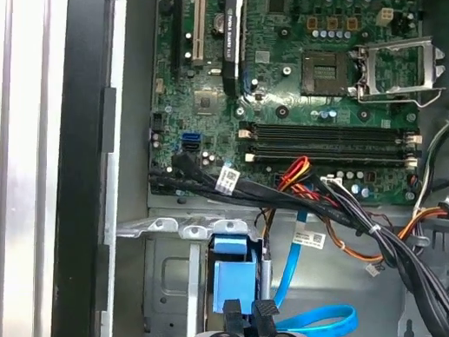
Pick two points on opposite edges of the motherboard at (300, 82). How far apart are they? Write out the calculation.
Actual size ≈ 24.4 cm
Opposite edges: (155, 75), (432, 90)
Size in pixels = √((432 − 155)² + (90 − 75)²) = 277 px
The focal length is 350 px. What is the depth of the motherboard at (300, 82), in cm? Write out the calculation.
Distance = focal length × actual size / size in pixels = 350 × 24.4 / 277 = 30.8 cm
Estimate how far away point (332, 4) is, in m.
0.32
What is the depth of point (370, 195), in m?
0.31
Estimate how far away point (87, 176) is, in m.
0.16
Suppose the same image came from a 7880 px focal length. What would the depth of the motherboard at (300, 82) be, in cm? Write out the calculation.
Distance = focal length × actual size / size in pixels = 7880 × 24.4 / 277 = 694.1 cm
